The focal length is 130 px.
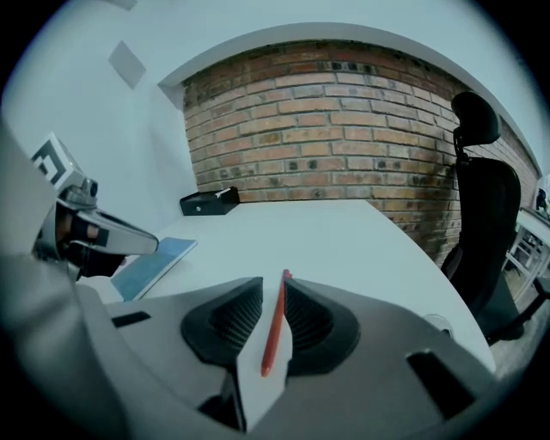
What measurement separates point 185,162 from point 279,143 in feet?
1.557

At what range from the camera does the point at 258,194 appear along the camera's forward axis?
58.3 cm

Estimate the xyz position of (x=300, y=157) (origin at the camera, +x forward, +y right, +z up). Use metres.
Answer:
(0.485, 0.103, 0.235)

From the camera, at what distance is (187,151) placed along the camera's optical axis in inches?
21.88

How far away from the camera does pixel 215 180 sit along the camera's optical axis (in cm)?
59.6

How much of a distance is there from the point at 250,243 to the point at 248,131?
458 millimetres

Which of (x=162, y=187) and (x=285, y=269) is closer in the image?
(x=285, y=269)

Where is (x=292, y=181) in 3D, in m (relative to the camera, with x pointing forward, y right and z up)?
(0.529, 0.076, 0.146)

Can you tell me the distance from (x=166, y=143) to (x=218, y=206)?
0.399 meters

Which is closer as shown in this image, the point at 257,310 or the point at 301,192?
the point at 257,310

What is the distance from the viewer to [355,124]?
1.270 feet

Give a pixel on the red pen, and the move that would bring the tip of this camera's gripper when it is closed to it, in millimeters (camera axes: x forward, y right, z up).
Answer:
(275, 325), offset (20, 8, -75)

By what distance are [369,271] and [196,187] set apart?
2.551 feet

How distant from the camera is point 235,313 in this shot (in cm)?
6.9

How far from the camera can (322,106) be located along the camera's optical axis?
15.32 inches

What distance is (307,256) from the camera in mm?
234

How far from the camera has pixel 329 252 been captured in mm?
236

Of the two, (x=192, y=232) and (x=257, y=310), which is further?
(x=192, y=232)
